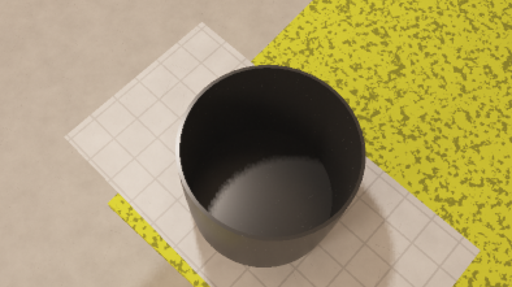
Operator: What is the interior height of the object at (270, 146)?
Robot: Around 19.1 centimetres
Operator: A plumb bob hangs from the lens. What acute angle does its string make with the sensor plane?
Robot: Around 67 deg
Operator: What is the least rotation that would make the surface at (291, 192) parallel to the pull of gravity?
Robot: Around 90 deg
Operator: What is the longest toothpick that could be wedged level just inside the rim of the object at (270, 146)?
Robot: Around 22.7 centimetres
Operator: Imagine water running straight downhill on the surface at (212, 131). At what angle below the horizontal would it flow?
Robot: Around 88 deg
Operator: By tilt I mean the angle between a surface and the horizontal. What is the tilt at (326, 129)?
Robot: Around 89 deg
